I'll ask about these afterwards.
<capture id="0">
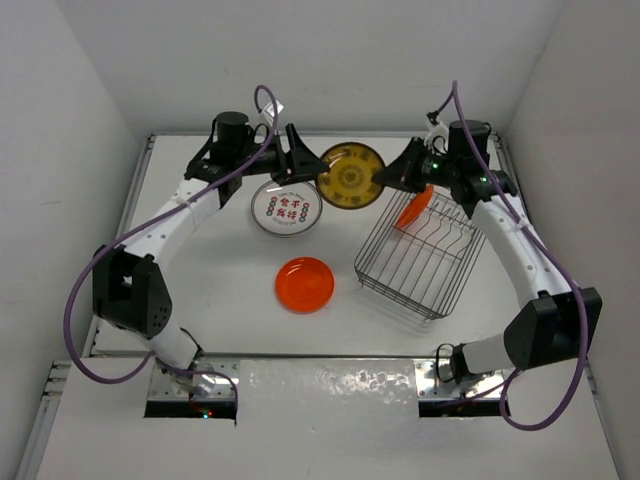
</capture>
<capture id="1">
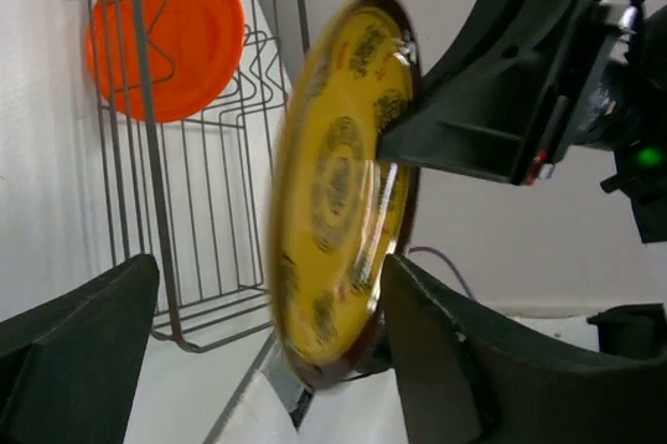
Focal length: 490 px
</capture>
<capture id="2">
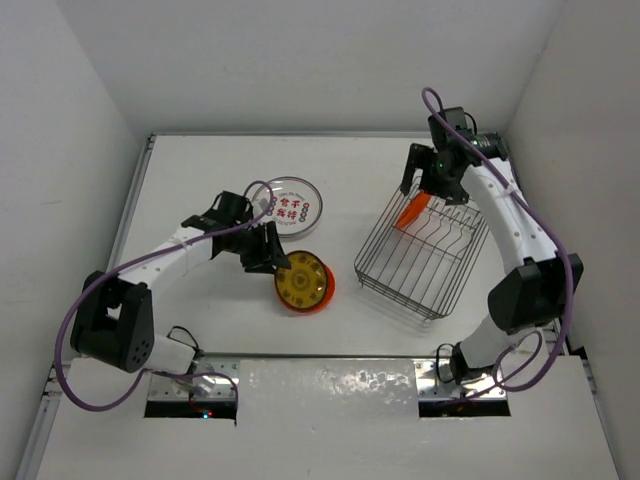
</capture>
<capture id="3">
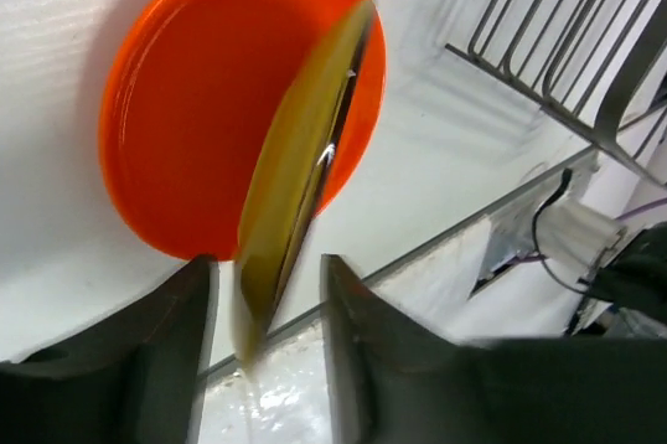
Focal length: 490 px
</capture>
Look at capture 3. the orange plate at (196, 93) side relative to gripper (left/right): left
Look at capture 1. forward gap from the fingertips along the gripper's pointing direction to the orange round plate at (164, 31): 0.302 m
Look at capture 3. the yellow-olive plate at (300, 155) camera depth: 0.141 m
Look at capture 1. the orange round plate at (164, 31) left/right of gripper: left
